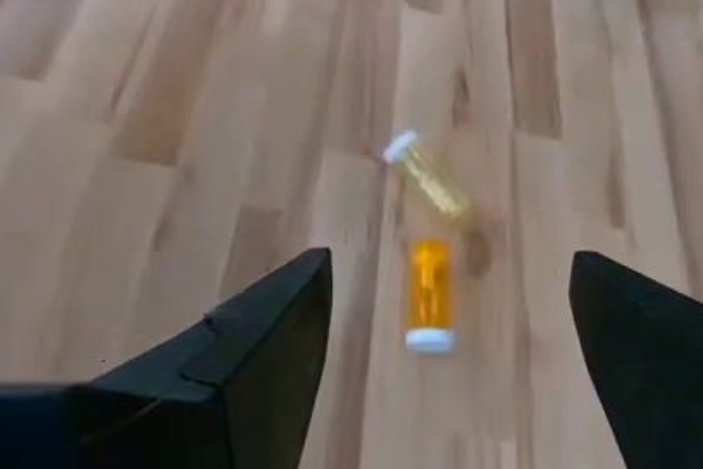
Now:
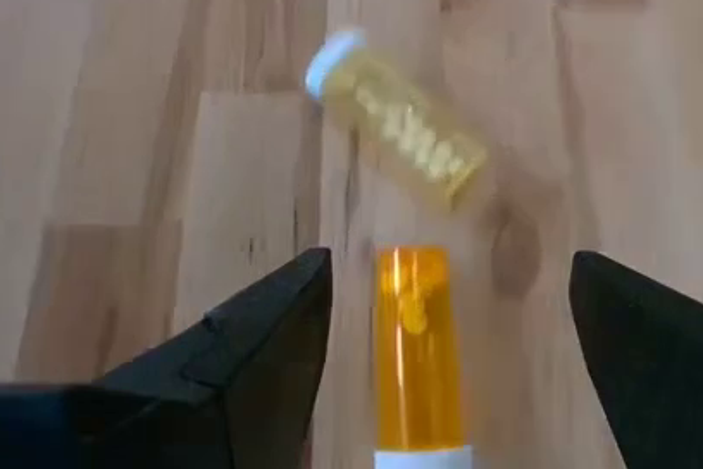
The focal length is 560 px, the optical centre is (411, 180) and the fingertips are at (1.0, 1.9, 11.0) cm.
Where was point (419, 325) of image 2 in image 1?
[431, 284]
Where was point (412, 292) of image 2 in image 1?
[430, 264]
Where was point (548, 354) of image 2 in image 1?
[492, 310]
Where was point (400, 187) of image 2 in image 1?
[425, 214]
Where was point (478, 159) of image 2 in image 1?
[465, 206]
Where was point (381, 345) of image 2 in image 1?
[411, 291]
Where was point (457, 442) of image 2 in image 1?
[448, 332]
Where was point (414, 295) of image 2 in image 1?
[429, 269]
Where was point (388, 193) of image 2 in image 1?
[418, 216]
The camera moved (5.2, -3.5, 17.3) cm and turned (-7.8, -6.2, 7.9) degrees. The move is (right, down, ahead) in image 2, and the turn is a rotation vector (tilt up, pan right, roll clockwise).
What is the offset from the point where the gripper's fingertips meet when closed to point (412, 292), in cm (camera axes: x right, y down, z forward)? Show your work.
Match in image 1: (430, 264)
Lens distortion: small
Corrected for the turn = (430, 264) rotated by (7.8, 6.2, -7.9) degrees = (497, 180)
Parallax in y = 180 - 292 = -112 px
Pixels from centre = 180 - 180 = 0 px
Depth = (focal length * move down - pixels from centre * move ahead) / parallax = (560 * (-3.5) - 0 * 17.3) / (-112) = (-1960 - 0) / (-112) = -1960 / (-112) = 17.5 cm
Right of the camera = (x - centre x) * depth / focal length = (412 - 411) * 17.5 / 560 = 0.0 cm
Down from the camera = (y - centre y) * depth / focal length = (292 - 180) * 17.5 / 560 = 3.5 cm
Offset = (right, down, depth) - fingertips = (0.0, 3.5, 17.5) - (1.0, 1.9, 11.0) = (-1.0, 1.6, 6.5) cm
Between the fingers? no
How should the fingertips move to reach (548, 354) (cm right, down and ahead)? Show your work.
Match in image 1: (492, 310)
Lens distortion: small
Corrected for the turn = (492, 310) rotated by (7.8, 6.2, -7.9) degrees = (565, 217)
Parallax in y = 217 - 354 = -137 px
Pixels from centre = 217 - 180 = 37 px
Depth = (focal length * move down - pixels from centre * move ahead) / parallax = (560 * (-3.5) - 37 * 17.3) / (-137) = (-1960 - 640.1) / (-137) = -2600.1 / (-137) = 19.0 cm
Right of the camera = (x - centre x) * depth / focal length = (548 - 411) * 19.0 / 560 = 4.6 cm
Down from the camera = (y - centre y) * depth / focal length = (354 - 180) * 19.0 / 560 = 5.9 cm
Offset = (right, down, depth) - fingertips = (4.6, 5.9, 19.0) - (1.0, 1.9, 11.0) = (3.6, 4.0, 8.0) cm
Between the fingers? no
